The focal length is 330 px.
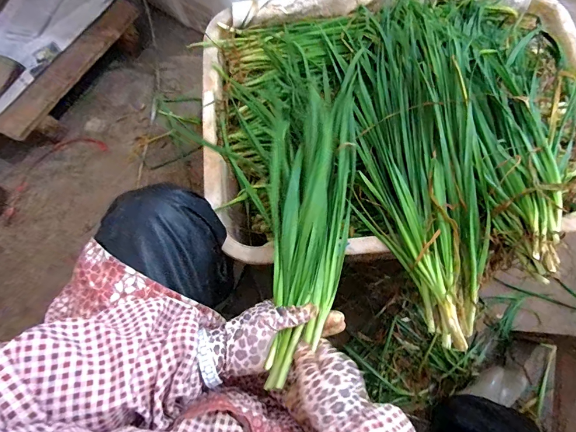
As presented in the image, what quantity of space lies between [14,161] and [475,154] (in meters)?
1.138

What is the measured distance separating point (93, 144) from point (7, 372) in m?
0.817

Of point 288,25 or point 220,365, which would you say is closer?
point 220,365

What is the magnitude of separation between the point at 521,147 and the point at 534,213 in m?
0.103

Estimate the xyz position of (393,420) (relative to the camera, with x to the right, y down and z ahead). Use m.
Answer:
(0.097, 0.188, 0.297)

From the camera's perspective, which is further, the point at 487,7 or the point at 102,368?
the point at 487,7

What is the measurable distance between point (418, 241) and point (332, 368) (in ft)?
0.673

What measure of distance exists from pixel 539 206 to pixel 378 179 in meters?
0.219

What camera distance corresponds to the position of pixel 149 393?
13.19 inches

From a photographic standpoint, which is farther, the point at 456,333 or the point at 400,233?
the point at 400,233

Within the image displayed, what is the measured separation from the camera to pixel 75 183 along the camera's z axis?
3.111 feet

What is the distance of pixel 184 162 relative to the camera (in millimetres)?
937

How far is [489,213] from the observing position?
17.78 inches

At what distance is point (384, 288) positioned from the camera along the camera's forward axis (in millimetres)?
782

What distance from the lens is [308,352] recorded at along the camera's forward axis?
1.199ft

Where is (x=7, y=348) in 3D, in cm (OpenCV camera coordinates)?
(-21.6, 10.3, 28.4)

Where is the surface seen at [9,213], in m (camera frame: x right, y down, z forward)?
(-0.693, -0.005, 0.916)

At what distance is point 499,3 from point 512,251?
1.539 feet

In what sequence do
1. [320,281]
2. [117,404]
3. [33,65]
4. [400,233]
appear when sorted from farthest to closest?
1. [33,65]
2. [400,233]
3. [320,281]
4. [117,404]

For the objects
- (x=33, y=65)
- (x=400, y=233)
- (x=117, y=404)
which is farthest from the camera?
(x=33, y=65)

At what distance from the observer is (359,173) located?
50.8cm

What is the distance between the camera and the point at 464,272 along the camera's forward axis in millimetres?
449

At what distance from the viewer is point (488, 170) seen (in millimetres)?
455
